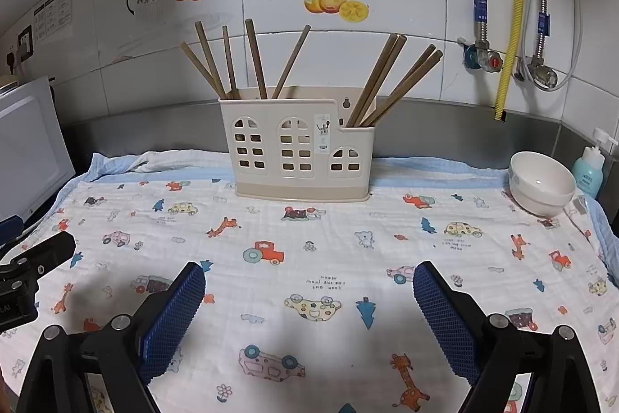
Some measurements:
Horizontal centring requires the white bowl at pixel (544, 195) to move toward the left.
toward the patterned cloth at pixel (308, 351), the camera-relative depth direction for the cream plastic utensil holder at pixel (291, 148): closer
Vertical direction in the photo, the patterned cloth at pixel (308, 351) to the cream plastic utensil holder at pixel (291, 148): up.
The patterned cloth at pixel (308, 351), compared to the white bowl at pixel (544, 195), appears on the left side in the image.
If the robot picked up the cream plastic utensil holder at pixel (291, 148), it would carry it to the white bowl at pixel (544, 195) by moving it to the right in the frame.
